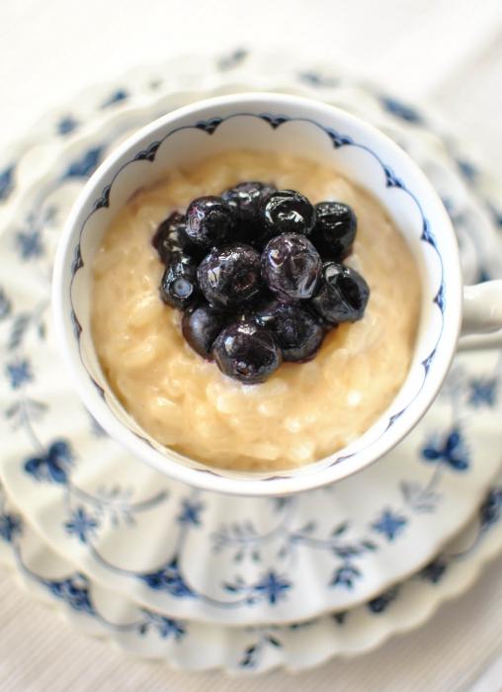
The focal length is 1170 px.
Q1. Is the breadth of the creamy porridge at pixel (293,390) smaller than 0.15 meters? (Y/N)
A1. Y.

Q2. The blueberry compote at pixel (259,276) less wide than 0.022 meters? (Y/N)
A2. N.

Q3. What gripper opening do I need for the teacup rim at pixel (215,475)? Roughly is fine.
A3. About 0.09 meters.

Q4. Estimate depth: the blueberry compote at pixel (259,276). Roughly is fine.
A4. About 0.26 meters.

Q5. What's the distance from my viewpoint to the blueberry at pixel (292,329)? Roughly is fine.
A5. About 0.26 meters.

